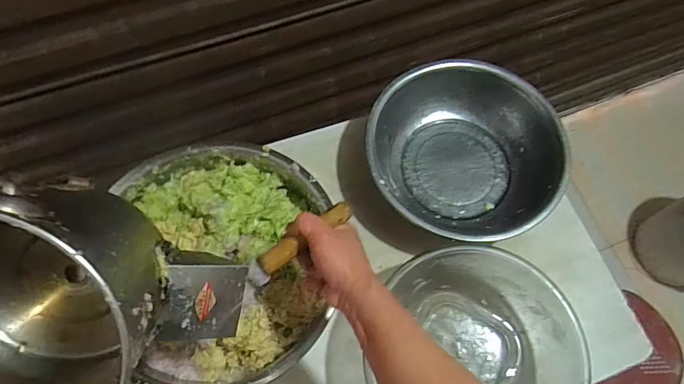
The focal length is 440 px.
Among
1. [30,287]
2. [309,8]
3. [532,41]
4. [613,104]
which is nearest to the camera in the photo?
[30,287]

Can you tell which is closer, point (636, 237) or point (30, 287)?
point (30, 287)

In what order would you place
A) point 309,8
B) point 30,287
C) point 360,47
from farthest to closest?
1. point 360,47
2. point 309,8
3. point 30,287

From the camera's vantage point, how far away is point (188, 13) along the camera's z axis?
0.744 metres

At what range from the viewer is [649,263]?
1.406 m

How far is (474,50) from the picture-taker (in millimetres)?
1150

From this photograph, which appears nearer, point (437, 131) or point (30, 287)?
point (30, 287)

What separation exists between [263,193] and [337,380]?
32.3cm

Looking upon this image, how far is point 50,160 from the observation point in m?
0.926

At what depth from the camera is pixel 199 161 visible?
2.429ft

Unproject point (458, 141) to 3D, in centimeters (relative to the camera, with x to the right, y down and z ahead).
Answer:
(22.9, -9.9, 85.6)

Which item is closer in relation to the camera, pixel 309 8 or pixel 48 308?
pixel 48 308

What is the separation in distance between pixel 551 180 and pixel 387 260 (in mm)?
313

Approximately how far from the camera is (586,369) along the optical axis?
1.912 feet

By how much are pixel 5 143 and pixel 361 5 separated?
27.87 inches

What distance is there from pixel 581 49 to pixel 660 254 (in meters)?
0.686

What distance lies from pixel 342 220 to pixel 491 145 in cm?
45.5

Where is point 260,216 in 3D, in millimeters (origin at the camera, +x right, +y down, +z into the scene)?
(-128, 40, 705)

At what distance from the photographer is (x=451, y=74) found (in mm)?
821

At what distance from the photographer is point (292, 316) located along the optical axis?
0.618 m

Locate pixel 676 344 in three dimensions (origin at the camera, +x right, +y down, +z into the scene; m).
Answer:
(0.794, 0.361, 0.986)

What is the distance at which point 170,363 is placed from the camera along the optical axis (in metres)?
0.643

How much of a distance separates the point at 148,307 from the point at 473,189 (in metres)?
0.607
